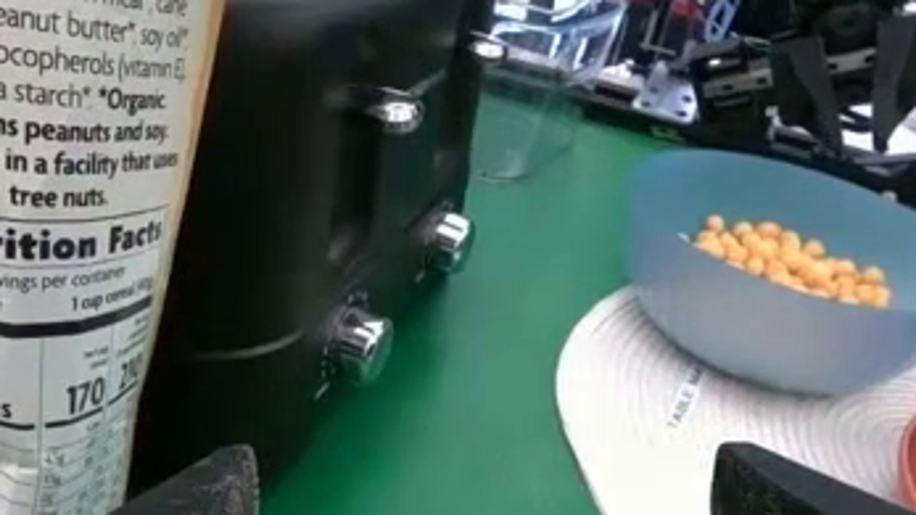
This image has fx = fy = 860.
Horizontal alignment with the blue bowl @ <798, 342> requires moving which way, left or right? Answer: right
Robot self-check: advance 100 millimetres in gripper direction; still short of the blue bowl @ <798, 342>? Answer: yes
